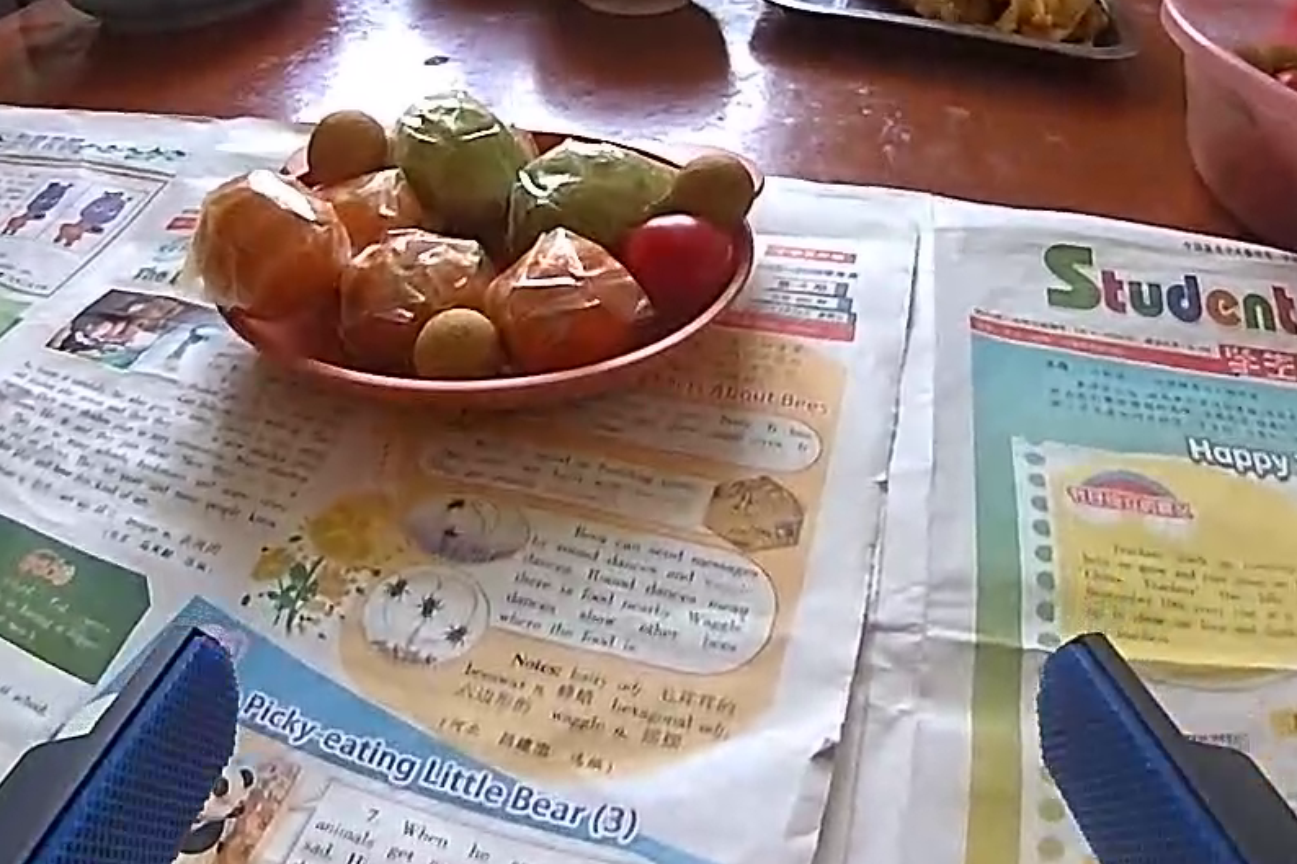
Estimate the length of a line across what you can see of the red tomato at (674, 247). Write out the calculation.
Physical size: about 2.8 cm
Opposite edges: (655, 218), (712, 301)
Size in the image = sqrt((712 - 655)^2 + (301 - 218)^2) = 101 px
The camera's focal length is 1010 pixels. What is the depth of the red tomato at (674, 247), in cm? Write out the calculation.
Depth = focal length * physical size / size in the image = 1010 * 2.8 / 101 = 28.0 cm
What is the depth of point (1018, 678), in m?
0.198
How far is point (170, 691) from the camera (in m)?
0.094
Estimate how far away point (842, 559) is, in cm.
22.6
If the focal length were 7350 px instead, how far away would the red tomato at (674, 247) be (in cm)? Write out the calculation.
Depth = focal length * physical size / size in the image = 7350 * 2.8 / 101 = 203.8 cm
